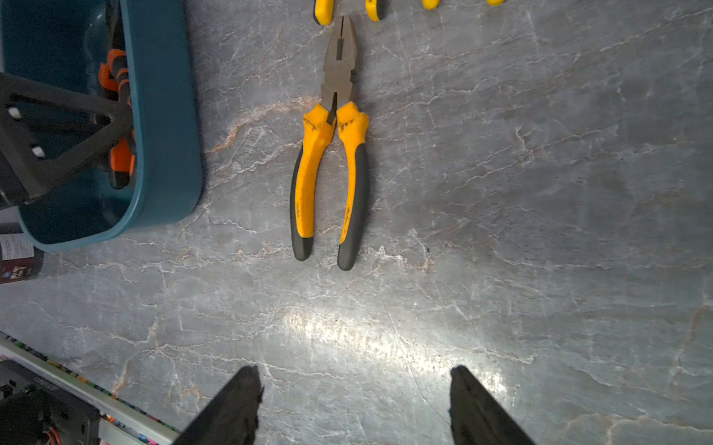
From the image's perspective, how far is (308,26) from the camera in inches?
8.84

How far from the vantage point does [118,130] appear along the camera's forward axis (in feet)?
0.651

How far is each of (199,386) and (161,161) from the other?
193mm

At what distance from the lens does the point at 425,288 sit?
198 mm

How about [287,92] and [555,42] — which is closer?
[555,42]

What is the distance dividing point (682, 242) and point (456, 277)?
11.5cm

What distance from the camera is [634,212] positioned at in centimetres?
16.2

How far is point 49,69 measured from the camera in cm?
26.4

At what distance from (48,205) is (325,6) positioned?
0.983ft

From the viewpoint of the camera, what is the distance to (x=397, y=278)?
8.03 inches

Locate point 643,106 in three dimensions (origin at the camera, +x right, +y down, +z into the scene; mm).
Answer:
(158, -59, 160)

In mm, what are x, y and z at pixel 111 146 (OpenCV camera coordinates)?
(-172, -50, 197)

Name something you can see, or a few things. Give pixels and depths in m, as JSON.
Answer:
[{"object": "yellow-handled pliers", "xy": [311, 164], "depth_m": 0.211}]

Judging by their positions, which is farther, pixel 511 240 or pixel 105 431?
pixel 105 431

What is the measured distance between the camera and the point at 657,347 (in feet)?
0.523

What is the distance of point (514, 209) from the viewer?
180mm

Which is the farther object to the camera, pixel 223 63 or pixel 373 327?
pixel 223 63

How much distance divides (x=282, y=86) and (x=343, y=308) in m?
0.173
